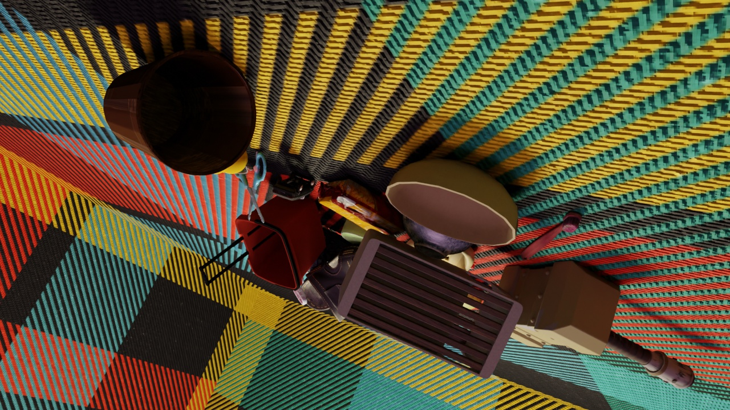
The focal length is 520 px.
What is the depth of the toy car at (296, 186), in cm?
80.7
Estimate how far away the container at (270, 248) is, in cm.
92.3
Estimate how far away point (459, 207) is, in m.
0.57
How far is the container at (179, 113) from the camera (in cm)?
61.5
